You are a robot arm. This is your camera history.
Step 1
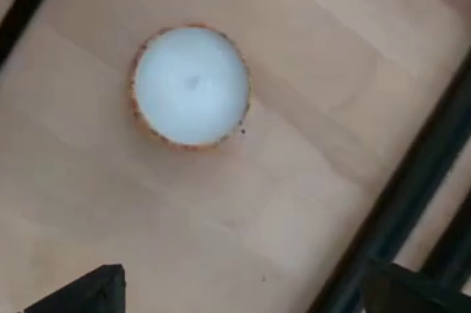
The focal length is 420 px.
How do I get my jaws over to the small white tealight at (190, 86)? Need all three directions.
Move 1.7 cm to the left, 3.7 cm up and 11.7 cm forward.
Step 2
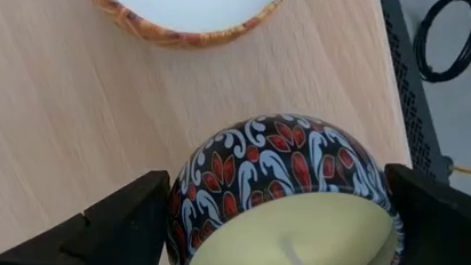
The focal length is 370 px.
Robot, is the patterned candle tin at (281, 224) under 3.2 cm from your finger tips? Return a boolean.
True
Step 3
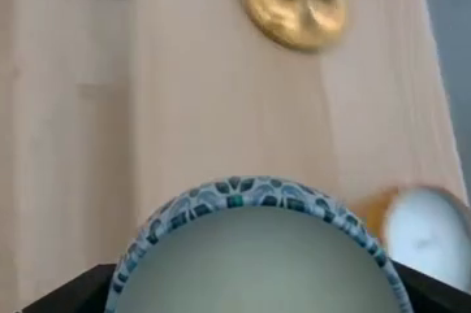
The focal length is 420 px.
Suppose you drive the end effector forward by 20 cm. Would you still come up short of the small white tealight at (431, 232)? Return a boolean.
False
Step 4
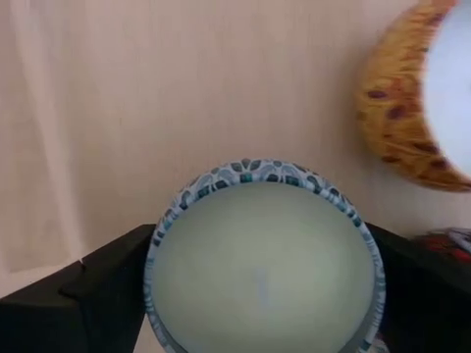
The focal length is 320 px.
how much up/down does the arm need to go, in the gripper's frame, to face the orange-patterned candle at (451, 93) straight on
About 4.7 cm up.
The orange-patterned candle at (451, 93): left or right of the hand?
The answer is right.
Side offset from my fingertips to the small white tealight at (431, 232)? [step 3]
Just about 9.7 cm to the right.
